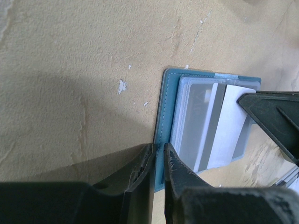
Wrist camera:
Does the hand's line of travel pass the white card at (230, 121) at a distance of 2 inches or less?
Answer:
no
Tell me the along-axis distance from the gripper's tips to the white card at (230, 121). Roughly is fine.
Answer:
5 centimeters
